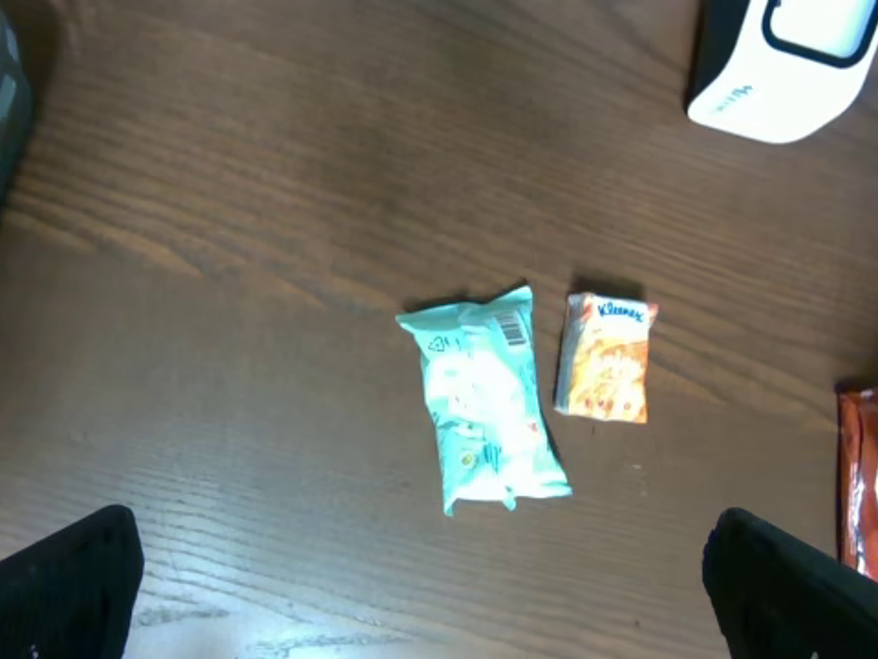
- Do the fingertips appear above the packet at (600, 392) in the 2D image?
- No.
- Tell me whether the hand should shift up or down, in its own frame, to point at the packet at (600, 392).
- Down.
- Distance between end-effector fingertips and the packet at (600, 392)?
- 0.274 metres.
